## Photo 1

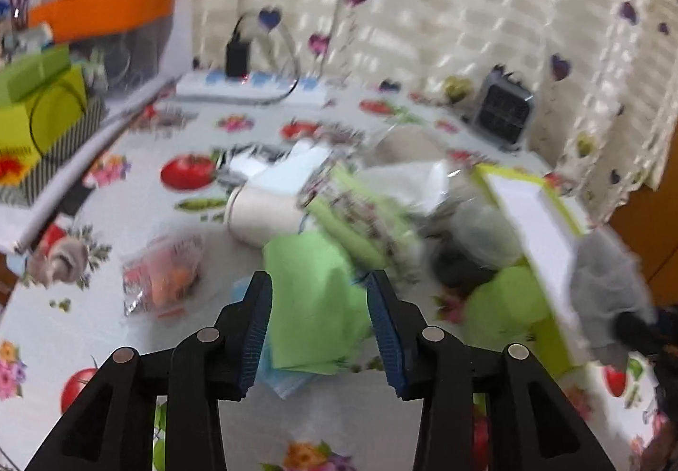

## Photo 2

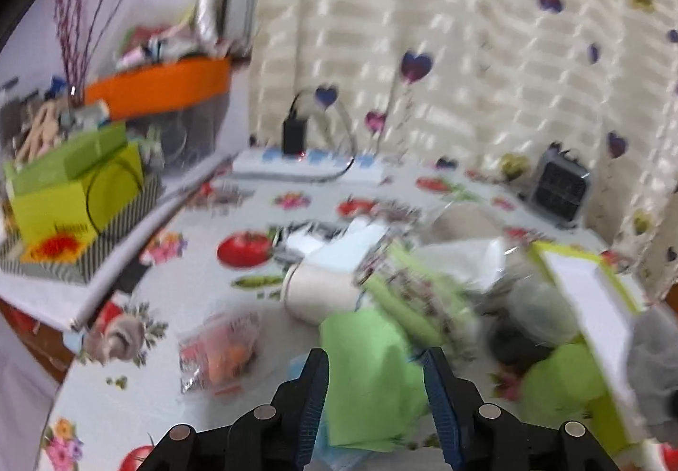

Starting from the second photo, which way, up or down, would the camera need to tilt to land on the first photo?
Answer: Down
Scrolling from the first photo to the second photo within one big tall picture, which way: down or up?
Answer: Up
